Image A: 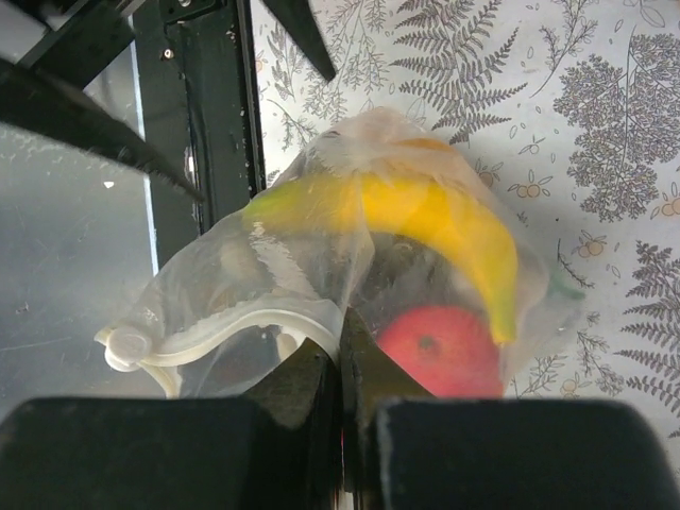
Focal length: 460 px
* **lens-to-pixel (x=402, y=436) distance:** 1.3 in
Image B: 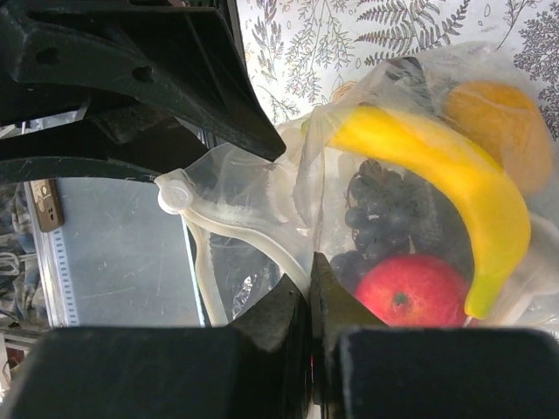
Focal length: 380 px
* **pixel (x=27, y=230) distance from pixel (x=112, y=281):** 14.3 in
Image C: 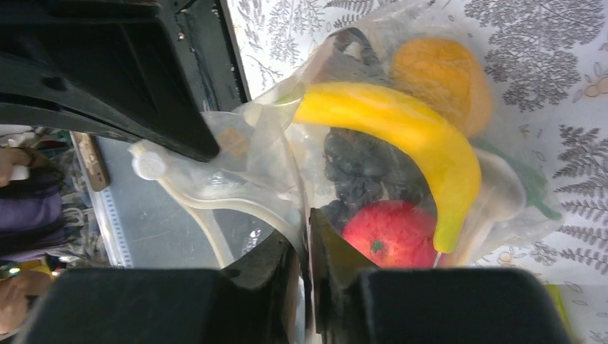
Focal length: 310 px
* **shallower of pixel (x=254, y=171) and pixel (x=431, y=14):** pixel (x=254, y=171)
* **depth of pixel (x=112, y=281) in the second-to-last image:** 24.6 in
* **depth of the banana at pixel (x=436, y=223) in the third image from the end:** 9.3 in
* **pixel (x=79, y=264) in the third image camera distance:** 35.9 in
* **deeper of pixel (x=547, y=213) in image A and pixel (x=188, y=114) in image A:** pixel (x=188, y=114) in image A
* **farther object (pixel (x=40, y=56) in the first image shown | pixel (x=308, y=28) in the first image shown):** pixel (x=308, y=28) in the first image shown
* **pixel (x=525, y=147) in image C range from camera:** 9.6 in
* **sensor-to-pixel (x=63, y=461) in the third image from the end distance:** 1.2 in
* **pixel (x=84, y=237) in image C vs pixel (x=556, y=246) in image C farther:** pixel (x=84, y=237) in image C
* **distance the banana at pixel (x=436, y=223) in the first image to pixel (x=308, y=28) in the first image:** 4.4 in
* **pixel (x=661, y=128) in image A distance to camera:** 12.5 in
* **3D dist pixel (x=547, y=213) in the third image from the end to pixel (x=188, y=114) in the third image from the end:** 13.7 in
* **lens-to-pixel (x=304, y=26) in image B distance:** 14.5 in
